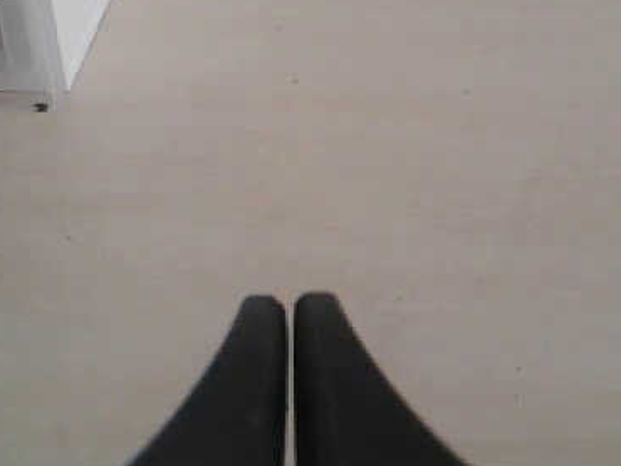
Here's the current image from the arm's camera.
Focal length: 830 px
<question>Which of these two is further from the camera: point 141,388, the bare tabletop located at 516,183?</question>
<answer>the bare tabletop located at 516,183</answer>
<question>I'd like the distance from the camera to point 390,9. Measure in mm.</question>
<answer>Somewhere near 564 millimeters.</answer>
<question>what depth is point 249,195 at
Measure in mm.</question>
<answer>The camera is 411 millimeters from point 249,195.</answer>
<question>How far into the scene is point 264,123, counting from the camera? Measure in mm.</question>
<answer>Roughly 458 millimeters from the viewpoint.</answer>
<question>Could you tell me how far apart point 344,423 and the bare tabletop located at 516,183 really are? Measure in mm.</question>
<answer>Best guess: 355 millimeters.</answer>
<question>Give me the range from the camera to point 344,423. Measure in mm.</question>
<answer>The depth is 85 millimeters.</answer>
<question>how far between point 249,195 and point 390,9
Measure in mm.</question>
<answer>Looks like 223 millimeters.</answer>
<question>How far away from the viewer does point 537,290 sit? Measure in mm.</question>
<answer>It's roughly 367 millimeters from the lens.</answer>
